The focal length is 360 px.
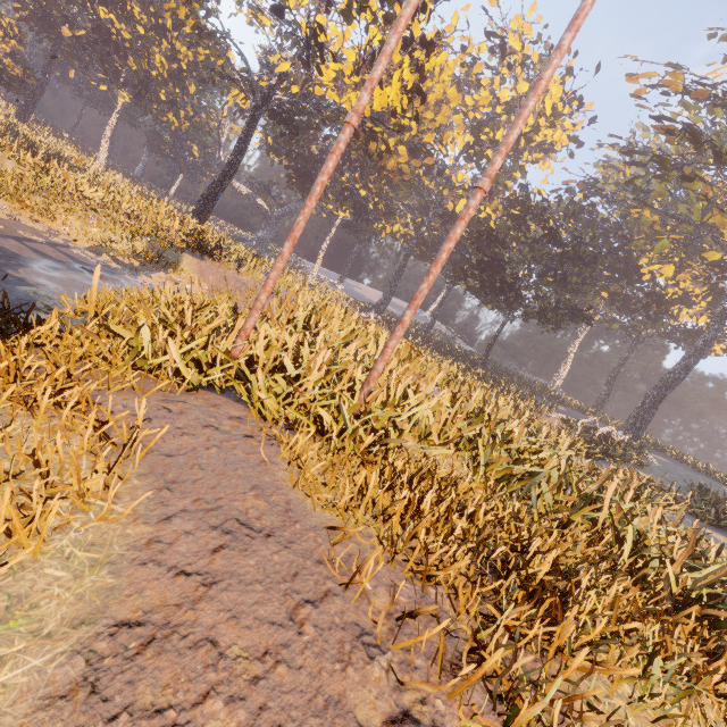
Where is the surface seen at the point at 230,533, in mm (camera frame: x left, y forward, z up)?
(1016, 2766, -1292)

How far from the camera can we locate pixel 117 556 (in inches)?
93.5

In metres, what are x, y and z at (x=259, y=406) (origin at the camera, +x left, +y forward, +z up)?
(1.47, 5.12, -0.60)

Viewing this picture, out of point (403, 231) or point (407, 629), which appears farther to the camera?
point (403, 231)

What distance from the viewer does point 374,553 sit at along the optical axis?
265 cm

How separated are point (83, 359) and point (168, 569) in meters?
3.65

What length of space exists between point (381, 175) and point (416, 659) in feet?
115

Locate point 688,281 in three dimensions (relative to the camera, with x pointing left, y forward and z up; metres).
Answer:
(-34.95, 39.03, 8.84)

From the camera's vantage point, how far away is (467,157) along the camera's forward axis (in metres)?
45.1

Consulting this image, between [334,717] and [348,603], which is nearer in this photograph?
[334,717]

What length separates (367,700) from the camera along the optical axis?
6.81 feet

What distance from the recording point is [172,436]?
3.92 metres

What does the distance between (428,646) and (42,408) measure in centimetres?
384

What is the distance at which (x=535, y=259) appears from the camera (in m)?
34.8

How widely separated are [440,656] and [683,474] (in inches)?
1374

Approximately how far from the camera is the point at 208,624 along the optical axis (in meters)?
2.08

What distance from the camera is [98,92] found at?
60.8 m

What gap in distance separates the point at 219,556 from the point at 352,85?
94.0 feet

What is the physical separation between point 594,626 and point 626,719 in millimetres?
1464

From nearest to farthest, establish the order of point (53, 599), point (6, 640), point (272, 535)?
point (6, 640)
point (53, 599)
point (272, 535)

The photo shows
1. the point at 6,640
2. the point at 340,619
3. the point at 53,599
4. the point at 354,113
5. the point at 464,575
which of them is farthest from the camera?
the point at 354,113

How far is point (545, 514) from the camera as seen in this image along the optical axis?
5.16 m

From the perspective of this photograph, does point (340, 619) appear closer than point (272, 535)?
Yes
